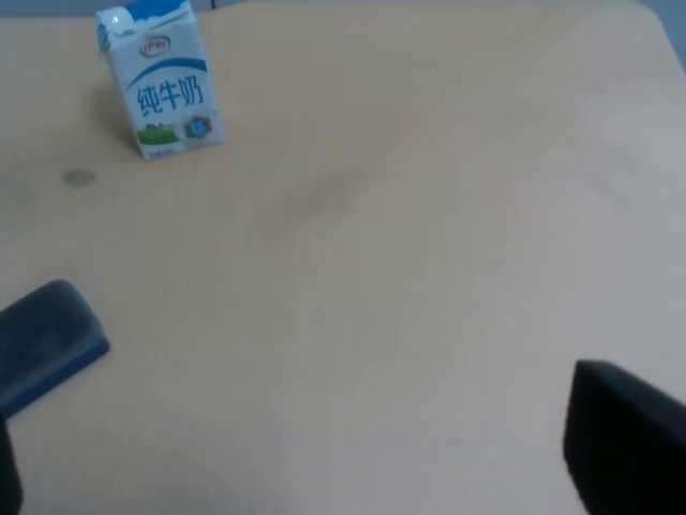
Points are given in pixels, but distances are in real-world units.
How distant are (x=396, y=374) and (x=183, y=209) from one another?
0.202 m

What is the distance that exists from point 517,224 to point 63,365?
31.6 cm

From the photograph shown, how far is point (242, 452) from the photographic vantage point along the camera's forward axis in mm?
378

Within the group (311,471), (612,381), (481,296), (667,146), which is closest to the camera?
(612,381)

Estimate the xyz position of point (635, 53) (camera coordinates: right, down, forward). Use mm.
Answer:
(254, -194, 591)

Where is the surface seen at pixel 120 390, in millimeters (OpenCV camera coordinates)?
(-138, 72, 401)

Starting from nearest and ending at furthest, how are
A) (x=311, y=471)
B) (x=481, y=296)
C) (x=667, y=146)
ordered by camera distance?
(x=311, y=471)
(x=481, y=296)
(x=667, y=146)

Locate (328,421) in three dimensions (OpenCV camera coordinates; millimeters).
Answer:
(-12, 88, 389)

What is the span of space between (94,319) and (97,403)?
0.053m

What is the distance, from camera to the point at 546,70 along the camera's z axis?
57.8 cm

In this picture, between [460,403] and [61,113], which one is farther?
[61,113]

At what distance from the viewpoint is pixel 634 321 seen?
1.408 feet

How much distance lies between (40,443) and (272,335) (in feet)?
0.481

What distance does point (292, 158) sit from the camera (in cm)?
51.6

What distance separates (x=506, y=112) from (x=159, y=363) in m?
0.340

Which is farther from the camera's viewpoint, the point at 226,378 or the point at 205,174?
the point at 205,174

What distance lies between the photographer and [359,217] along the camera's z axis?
18.95 inches

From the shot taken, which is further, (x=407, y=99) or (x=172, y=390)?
(x=407, y=99)

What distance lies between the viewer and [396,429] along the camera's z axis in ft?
1.265

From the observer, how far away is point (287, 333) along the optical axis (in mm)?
424

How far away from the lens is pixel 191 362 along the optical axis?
41.2cm

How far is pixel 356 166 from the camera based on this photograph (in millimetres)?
511

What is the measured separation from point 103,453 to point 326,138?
285mm
